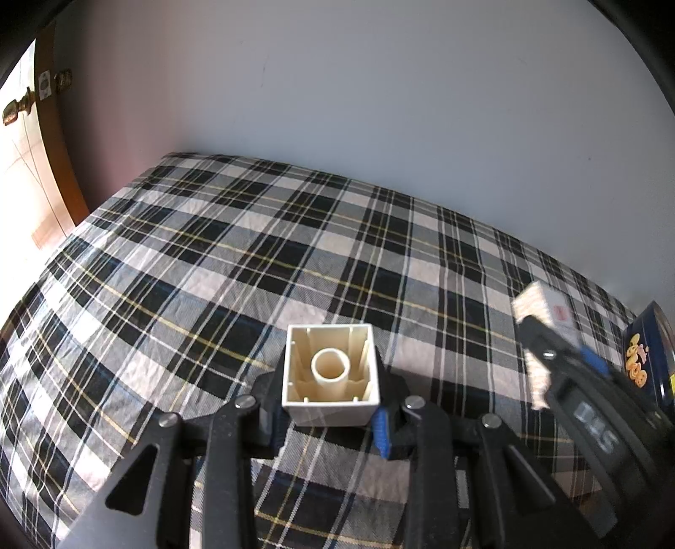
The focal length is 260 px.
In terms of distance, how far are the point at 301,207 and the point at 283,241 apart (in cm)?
4.8

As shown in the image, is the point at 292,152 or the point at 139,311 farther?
the point at 292,152

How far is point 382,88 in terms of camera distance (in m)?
0.188

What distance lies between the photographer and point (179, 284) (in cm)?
14.9

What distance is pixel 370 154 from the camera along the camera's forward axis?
24.1cm

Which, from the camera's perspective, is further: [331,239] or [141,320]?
[331,239]

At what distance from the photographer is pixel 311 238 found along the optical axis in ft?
0.622

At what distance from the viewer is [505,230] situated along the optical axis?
0.803 feet

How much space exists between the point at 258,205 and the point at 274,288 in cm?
9.6

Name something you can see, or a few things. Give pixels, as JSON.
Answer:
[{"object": "cream hollow square plastic block", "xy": [330, 376]}]

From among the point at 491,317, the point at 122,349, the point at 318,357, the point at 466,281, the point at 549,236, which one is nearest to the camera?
the point at 318,357

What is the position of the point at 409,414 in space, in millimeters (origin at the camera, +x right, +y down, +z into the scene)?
(26, 41, 74)

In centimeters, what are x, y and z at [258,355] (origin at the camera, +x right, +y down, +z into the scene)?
(-3.7, 3.5, 12.8)

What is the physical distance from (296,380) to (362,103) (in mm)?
247

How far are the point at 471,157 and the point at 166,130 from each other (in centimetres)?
40.1

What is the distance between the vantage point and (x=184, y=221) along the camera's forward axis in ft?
0.622

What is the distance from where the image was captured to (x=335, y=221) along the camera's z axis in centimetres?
20.7

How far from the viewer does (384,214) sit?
0.224m
